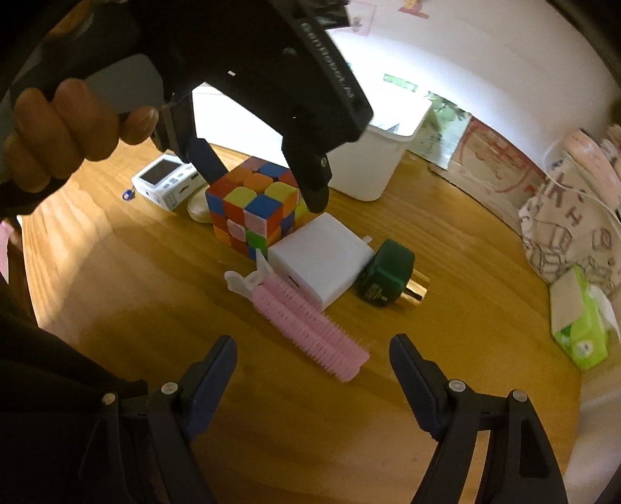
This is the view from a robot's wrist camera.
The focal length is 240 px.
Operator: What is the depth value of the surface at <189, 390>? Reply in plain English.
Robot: Roughly 6.9 centimetres.
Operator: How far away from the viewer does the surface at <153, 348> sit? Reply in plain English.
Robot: The depth is 13.4 centimetres.
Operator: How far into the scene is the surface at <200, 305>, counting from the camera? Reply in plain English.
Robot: Looks like 15.7 centimetres.
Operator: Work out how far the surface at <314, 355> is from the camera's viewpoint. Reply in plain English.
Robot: 13.8 centimetres from the camera.
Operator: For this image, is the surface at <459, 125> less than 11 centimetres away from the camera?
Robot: No.
